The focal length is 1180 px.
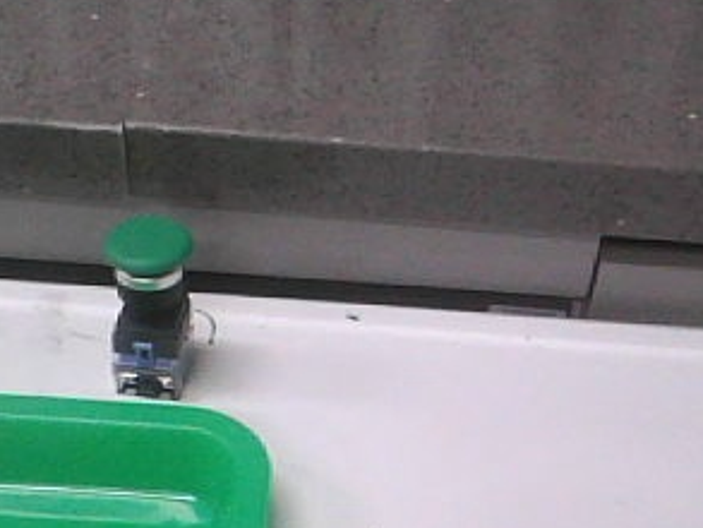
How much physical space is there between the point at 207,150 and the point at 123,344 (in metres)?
0.097

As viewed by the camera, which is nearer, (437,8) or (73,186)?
(73,186)

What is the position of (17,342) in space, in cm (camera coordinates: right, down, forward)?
(-15.7, 3.7, 55.1)

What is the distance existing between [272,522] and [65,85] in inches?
9.08

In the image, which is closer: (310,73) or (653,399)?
(653,399)

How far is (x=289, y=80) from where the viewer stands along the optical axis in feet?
1.891

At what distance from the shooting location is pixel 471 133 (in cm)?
54.7

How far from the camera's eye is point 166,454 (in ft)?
1.541

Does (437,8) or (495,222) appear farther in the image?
(437,8)

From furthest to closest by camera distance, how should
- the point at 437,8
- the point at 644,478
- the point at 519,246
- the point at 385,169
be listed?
the point at 437,8
the point at 519,246
the point at 385,169
the point at 644,478

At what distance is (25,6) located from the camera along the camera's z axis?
62.3 centimetres

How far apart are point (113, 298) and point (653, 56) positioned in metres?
0.304

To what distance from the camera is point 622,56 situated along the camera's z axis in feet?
2.039

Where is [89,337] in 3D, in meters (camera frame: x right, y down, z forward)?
(-0.124, 0.035, 0.556)

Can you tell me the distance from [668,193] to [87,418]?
0.275 meters

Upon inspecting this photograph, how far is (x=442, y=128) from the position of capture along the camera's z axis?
0.550m

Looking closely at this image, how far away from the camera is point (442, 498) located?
487mm

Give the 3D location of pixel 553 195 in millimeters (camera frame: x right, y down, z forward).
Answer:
(92, -31, 543)

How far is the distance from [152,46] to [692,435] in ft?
1.046

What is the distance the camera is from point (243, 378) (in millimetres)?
539

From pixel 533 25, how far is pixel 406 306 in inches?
6.79

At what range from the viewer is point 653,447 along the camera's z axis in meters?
0.519

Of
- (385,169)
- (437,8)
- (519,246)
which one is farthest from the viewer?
(437,8)
